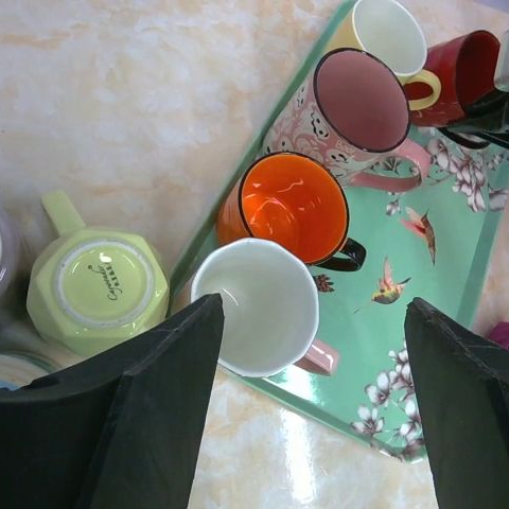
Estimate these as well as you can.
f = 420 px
Would the green mug at (99, 283) need a longer hook than the black handle at (353, 249) to pull it in to the camera? Answer: no
Pushing the black handle at (353, 249) leftward: does that bring it nearer the image centre? Answer: yes
With the photo rotated by two full turns, is the black handle at (353, 249) to the right or left of the green mug at (99, 283)? Answer: right
Lowering the maximum range of a depth filter until one of the green mug at (99, 283) or the black handle at (353, 249) is dropped, which goes first? Answer: the black handle
If objects were handed over in order from the top of the image to the bottom, which of the pink ghost-print mug at (347, 117) or the black handle at (353, 249) would be handed over first? Answer: the pink ghost-print mug
If you counted objects on each side of the photo's vertical midline, which side's count, right or left, would include the tray at (365, 402)? Answer: right
